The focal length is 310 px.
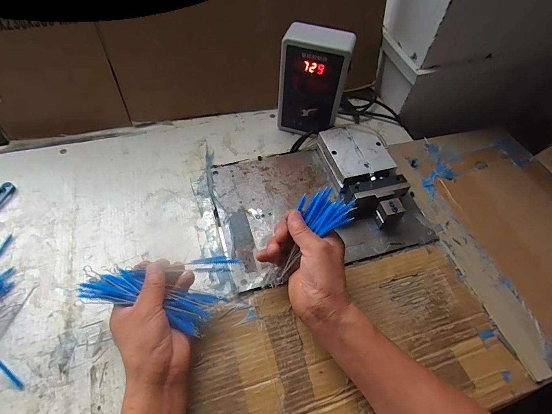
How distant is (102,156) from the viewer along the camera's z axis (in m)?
0.565

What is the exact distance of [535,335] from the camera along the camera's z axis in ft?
1.339

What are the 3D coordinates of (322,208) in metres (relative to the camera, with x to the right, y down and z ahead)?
(0.057, 0.002, 0.380)

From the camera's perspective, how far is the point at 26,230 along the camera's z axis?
0.466 m

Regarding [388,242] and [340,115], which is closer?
[388,242]

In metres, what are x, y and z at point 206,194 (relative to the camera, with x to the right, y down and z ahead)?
(-0.116, -0.022, 0.520)

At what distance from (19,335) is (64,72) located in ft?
1.386

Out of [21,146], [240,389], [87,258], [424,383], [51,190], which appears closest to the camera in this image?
[424,383]

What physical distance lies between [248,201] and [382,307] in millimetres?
251

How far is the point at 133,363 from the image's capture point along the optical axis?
0.306 m

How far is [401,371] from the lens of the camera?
1.025 feet

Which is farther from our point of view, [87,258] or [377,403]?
[87,258]

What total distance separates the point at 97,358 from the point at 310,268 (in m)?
0.278

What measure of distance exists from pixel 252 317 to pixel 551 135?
872 millimetres

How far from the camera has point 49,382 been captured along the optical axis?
1.163 ft

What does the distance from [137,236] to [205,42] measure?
35.7 centimetres

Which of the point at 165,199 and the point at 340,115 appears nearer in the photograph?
the point at 165,199

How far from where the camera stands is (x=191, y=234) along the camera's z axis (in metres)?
0.475

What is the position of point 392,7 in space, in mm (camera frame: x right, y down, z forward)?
(226, -386, 601)

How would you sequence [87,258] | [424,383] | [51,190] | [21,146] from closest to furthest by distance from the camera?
[424,383] < [87,258] < [51,190] < [21,146]

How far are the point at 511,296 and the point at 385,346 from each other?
9.84 inches

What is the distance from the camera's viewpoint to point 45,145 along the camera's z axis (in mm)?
569

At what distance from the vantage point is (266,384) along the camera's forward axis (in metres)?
0.362
